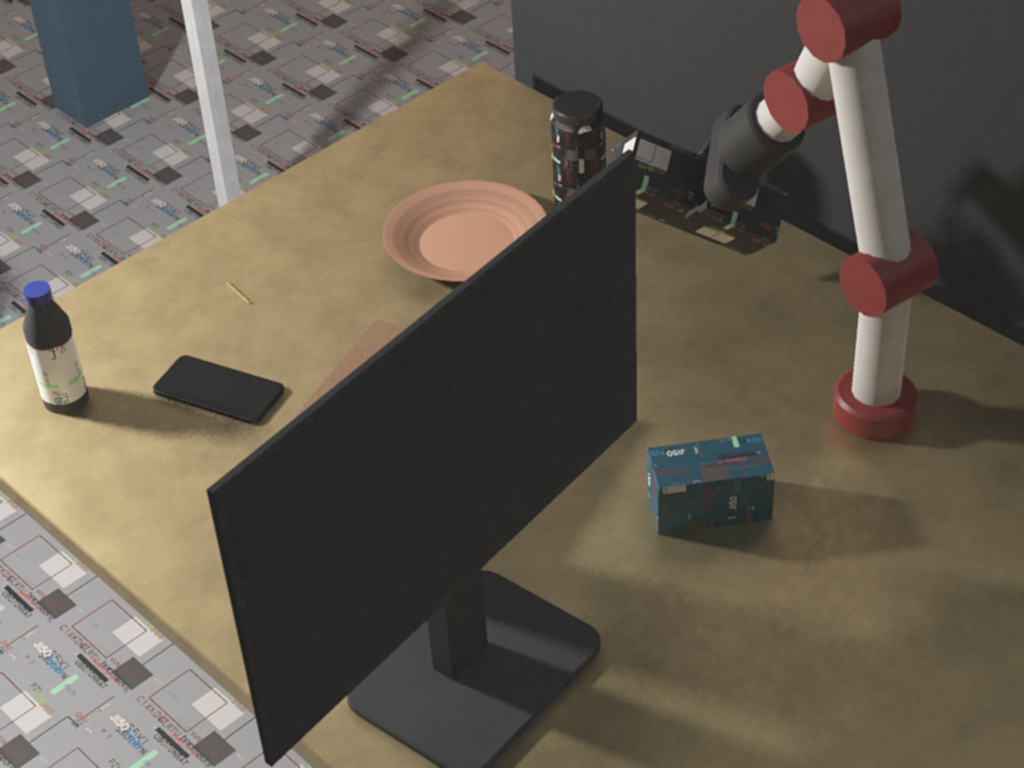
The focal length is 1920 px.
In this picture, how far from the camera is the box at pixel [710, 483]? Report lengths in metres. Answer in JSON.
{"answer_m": 1.98}
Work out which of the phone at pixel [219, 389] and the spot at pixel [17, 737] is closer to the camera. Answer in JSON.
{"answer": "phone at pixel [219, 389]"}
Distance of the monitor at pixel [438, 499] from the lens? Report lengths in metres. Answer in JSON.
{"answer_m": 1.69}
